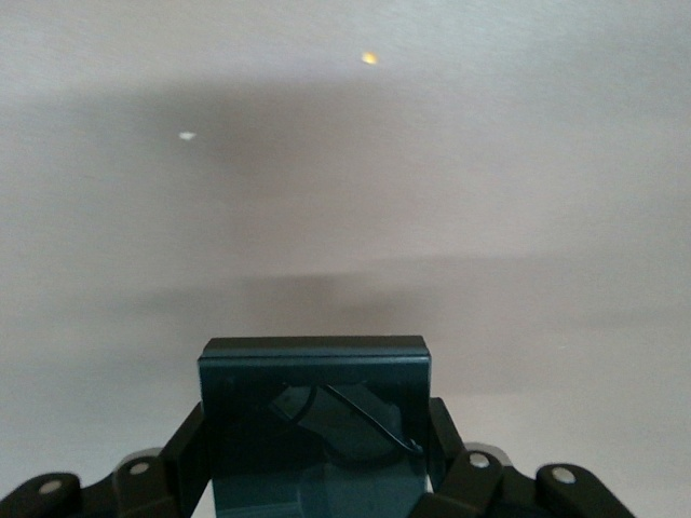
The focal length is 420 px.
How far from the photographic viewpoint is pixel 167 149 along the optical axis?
18.1 centimetres

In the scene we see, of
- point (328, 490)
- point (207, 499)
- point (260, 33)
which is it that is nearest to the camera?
point (328, 490)

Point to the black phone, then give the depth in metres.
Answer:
[313, 416], 0.127 metres

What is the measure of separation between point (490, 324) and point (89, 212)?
0.204 meters

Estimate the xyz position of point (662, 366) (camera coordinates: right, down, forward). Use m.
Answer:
(0.173, 0.058, 0.228)

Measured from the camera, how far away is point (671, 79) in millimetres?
169

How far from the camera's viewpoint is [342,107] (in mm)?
174

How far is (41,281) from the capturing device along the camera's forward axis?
0.208 m

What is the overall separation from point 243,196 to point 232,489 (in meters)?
0.118

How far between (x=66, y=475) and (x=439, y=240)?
6.35 inches

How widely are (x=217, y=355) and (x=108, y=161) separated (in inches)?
4.50

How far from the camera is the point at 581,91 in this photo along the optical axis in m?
0.171

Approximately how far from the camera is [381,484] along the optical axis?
13.3cm

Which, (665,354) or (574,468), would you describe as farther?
(665,354)

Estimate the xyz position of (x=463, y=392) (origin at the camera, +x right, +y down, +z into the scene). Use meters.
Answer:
(0.065, 0.074, 0.236)

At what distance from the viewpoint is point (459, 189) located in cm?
18.8

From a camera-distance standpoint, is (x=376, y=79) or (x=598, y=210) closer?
(x=376, y=79)

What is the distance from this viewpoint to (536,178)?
0.610 feet
